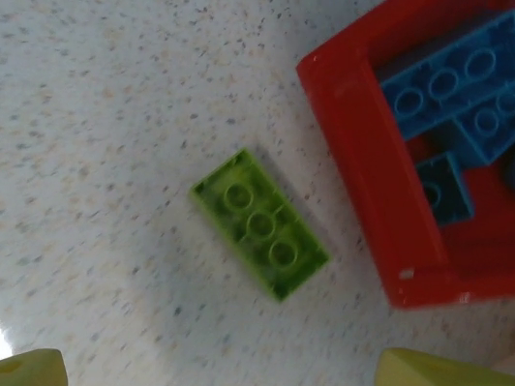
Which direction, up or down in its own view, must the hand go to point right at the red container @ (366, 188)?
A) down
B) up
B)
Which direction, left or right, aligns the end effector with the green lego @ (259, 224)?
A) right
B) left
A)
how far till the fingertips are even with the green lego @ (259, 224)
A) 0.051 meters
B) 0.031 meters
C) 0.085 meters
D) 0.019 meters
C)
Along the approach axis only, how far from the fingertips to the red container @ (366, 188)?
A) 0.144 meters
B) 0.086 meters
B)
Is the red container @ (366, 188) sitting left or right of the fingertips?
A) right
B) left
A)
